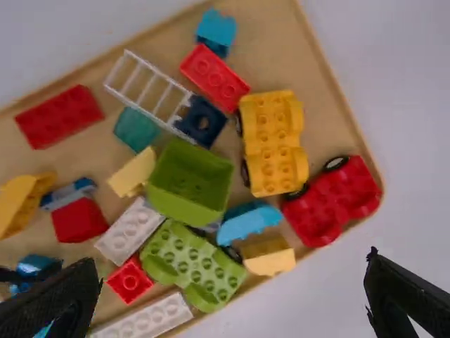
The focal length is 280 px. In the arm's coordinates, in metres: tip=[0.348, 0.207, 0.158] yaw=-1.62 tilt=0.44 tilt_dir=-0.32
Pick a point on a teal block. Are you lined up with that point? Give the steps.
Teal block: at (249, 220)
Going straight down, the gripper lands at: (213, 211)
Error right in the image ≈ 0.035 m
Error up in the image ≈ -0.016 m
Image right, in the arm's axes = (cos(yaw), sin(yaw)) = (cos(-1.62), sin(-1.62)) = (-0.049, -0.999)
Image up, in the arm's axes = (-sin(yaw), cos(yaw)) = (0.999, -0.049)
Move = error right × image right + error up × image up = 0.035 × (-0.049, -0.999) + (-0.016) × (0.999, -0.049) = (-0.018, -0.034) m
Target = tip + move = (0.348, 0.207) + (-0.018, -0.034) = (0.330, 0.173) m
Distance to move = √((-0.018)² + (-0.034)²) = 0.038 m
Lined up (within 0.02 m)? 0.038 ≥ 0.02, so no
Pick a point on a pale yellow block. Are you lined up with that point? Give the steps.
Pale yellow block: at (268, 257)
Going straight down, the gripper lands at: (213, 211)
Error right in the image ≈ 0.053 m
Error up in the image ≈ -0.051 m
Image right, in the arm's axes = (cos(yaw), sin(yaw)) = (cos(-1.62), sin(-1.62)) = (-0.049, -0.999)
Image up, in the arm's axes = (-sin(yaw), cos(yaw)) = (0.999, -0.049)
Move = error right × image right + error up × image up = 0.053 × (-0.049, -0.999) + (-0.051) × (0.999, -0.049) = (-0.054, -0.050) m
Target = tip + move = (0.348, 0.207) + (-0.054, -0.050) = (0.294, 0.157) m
Distance to move = √((-0.054)² + (-0.050)²) = 0.074 m
Lined up (within 0.02 m)? 0.074 ≥ 0.02, so no
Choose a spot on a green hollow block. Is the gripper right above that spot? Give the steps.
Green hollow block: at (190, 179)
Going straight down, the gripper lands at: (213, 211)
Error right in the image ≈ -0.018 m
Error up in the image ≈ 0.022 m
Image right, in the arm's axes = (cos(yaw), sin(yaw)) = (cos(-1.62), sin(-1.62)) = (-0.049, -0.999)
Image up, in the arm's axes = (-sin(yaw), cos(yaw)) = (0.999, -0.049)
Move = error right × image right + error up × image up = -0.018 × (-0.049, -0.999) + 0.022 × (0.999, -0.049) = (0.023, 0.017) m
Target = tip + move = (0.348, 0.207) + (0.023, 0.017) = (0.371, 0.224) m
Distance to move = √(0.023² + 0.017²) = 0.029 m
Lined up (within 0.02 m)? 0.029 ≥ 0.02, so no
